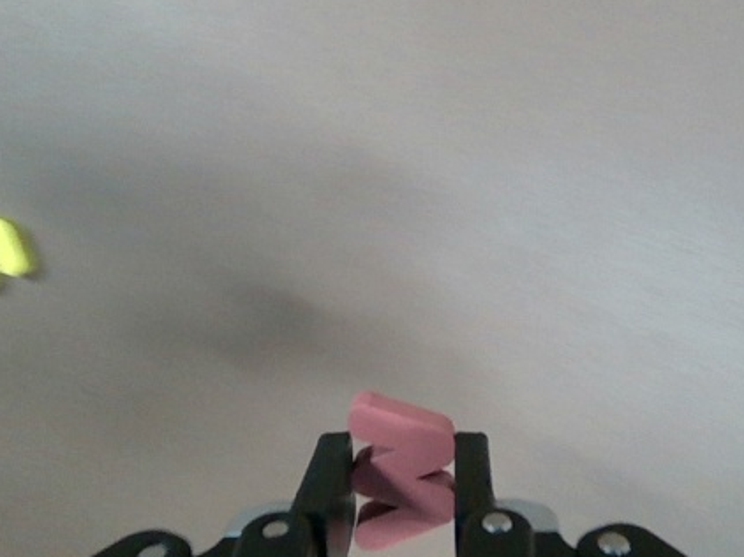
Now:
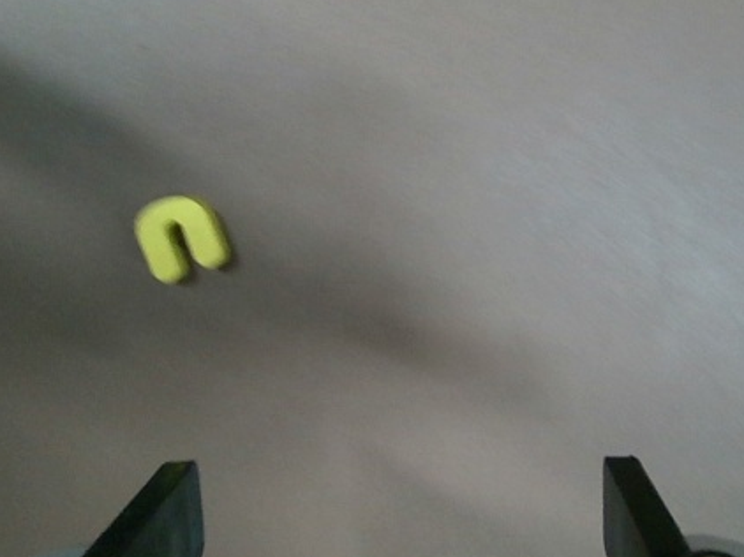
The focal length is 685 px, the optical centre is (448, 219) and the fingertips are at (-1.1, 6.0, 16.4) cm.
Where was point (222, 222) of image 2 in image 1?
[29, 237]
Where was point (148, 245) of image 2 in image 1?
out of view
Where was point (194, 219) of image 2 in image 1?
[0, 234]
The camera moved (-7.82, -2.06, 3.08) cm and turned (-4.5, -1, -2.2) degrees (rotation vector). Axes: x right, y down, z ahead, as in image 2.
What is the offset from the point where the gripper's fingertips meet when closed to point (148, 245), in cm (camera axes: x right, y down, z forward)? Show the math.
In image 1: out of view, so can't triangulate
Depth ≈ 21.5 cm
Right of the camera = (x − centre x) × depth / focal length = (148 − 448) × 21.5 / 685 = -9.4 cm
Down from the camera = (y − centre y) × depth / focal length = (245 − 219) × 21.5 / 685 = 0.8 cm
From the fingertips = (right, down, depth) − fingertips = (-9.4, 0.8, 21.5) − (-1.1, 6.0, 16.4) = (-8.3, -5.2, 5.1) cm
Between the fingers? no
